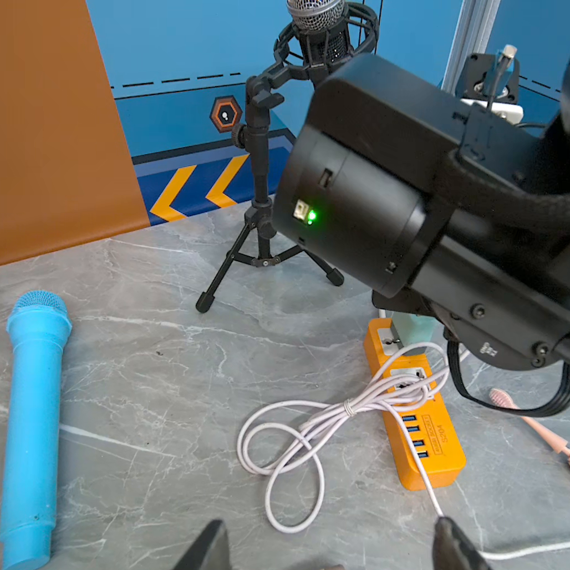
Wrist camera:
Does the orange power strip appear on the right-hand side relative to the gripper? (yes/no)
yes
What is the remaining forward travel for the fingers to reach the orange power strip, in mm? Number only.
185
